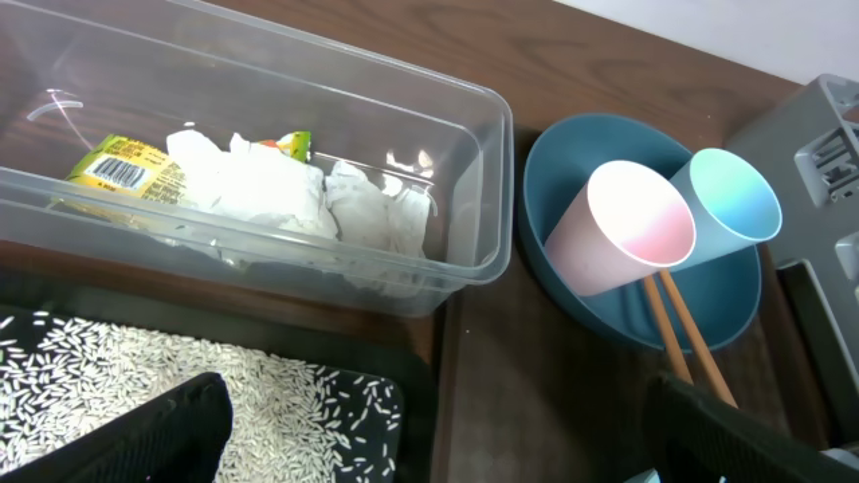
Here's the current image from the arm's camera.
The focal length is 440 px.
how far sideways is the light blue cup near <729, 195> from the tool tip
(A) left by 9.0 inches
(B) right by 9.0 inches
B
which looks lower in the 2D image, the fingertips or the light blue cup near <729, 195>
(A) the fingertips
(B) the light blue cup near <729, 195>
A
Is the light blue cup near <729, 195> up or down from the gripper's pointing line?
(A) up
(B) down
B
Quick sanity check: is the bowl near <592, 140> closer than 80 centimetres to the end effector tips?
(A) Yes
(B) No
A
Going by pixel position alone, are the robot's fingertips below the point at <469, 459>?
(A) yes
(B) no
B
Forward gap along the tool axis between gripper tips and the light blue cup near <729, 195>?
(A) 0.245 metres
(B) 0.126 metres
A
